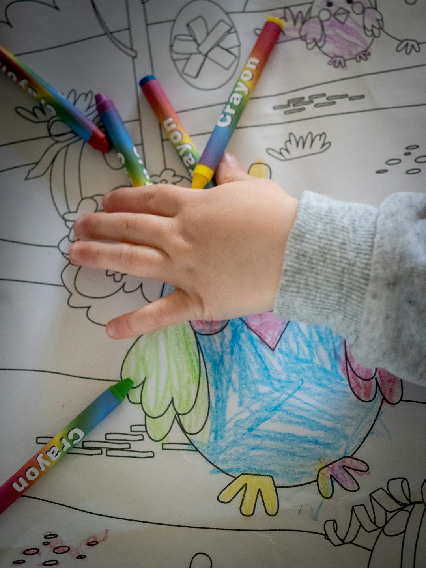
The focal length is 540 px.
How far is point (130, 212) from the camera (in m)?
0.249
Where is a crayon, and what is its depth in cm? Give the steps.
Position in the image: (236, 102)
Opposite edges: (195, 187), (277, 19)
Size in the image = sqrt((277 - 195)^2 + (187 - 19)^2) = 187 px
Actual size: about 8.8 cm
Depth = focal length * actual size / size in the image = 540 * 8.8 / 187 = 25.4 cm
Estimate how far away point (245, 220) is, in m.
0.222
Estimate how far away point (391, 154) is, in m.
0.246
